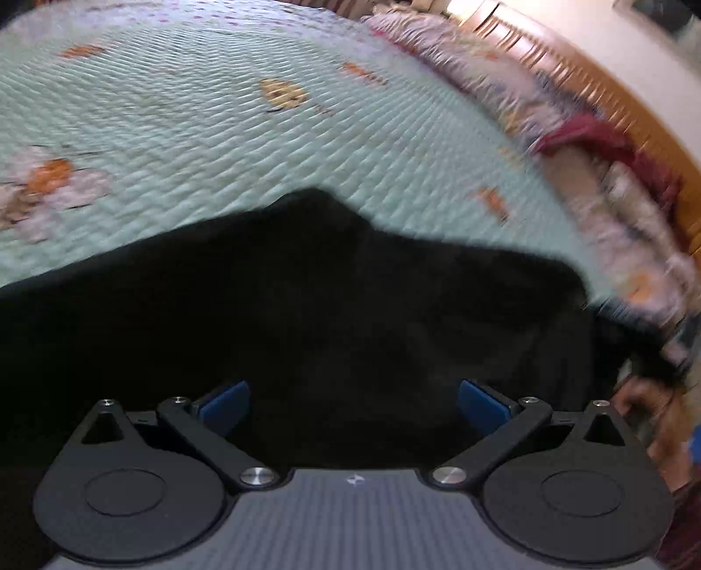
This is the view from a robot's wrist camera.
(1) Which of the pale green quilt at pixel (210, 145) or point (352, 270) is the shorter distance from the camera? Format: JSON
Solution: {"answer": "point (352, 270)"}
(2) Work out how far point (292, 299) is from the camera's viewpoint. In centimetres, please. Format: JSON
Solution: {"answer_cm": 20}
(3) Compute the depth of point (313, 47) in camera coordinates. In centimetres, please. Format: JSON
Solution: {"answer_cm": 58}
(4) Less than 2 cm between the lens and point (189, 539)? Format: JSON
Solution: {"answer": false}
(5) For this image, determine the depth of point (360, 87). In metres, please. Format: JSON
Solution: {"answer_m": 0.52}
